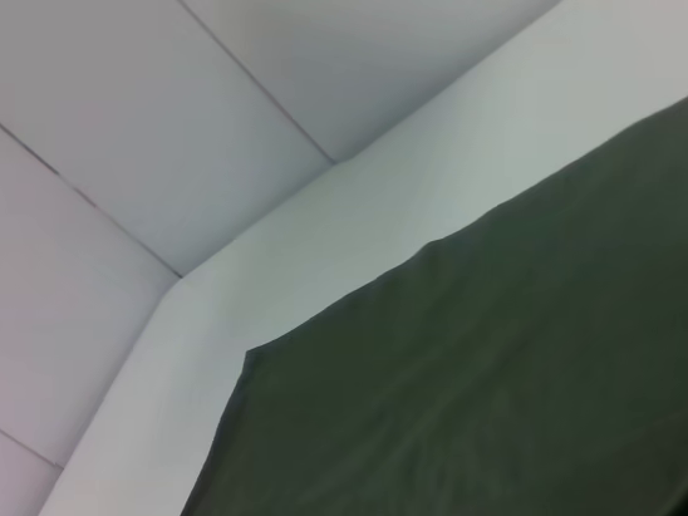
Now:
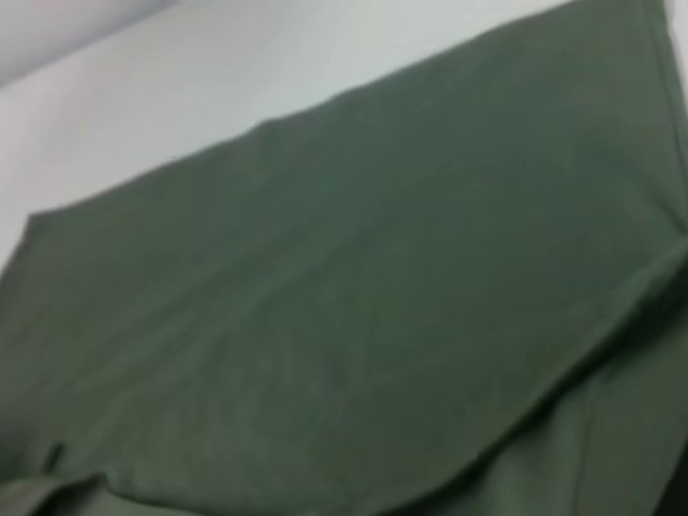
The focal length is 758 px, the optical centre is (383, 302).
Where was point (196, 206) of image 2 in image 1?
[380, 334]
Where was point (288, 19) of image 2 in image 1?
[434, 144]
